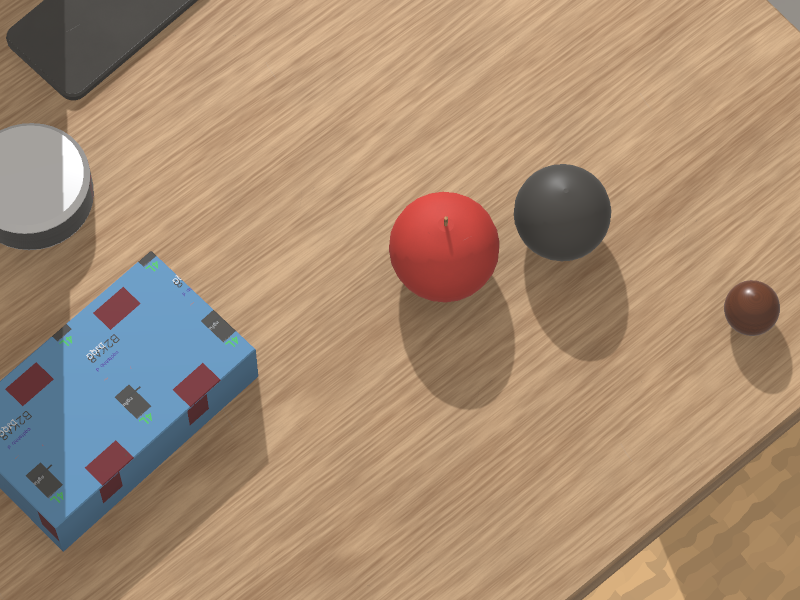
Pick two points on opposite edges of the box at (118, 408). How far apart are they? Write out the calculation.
True span ≈ 11.0 cm
Edge pixels: (53, 336), (164, 459)
Apparent span = √((164 − 53)² + (459 − 336)²) = 166 px
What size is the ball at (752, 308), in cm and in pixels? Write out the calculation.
True span ≈ 3.7 cm
Edge pixels: (752, 280), (752, 335)
Apparent span = 335 − 280 = 55 px
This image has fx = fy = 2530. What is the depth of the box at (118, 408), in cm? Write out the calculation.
Distance = focal length × true span / apparent span = 2530 × 11.0 / 166 = 167.7 cm
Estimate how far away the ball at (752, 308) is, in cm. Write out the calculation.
Distance = focal length × true span / apparent span = 2530 × 3.7 / 55 = 170.2 cm
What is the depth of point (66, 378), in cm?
166.4
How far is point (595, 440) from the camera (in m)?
1.702
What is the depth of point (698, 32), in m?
1.833
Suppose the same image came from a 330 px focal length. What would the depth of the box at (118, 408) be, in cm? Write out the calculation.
Distance = focal length × true span / apparent span = 330 × 11.0 / 166 = 21.9 cm
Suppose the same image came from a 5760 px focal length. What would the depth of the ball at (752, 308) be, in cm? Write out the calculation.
Distance = focal length × true span / apparent span = 5760 × 3.7 / 55 = 387.5 cm
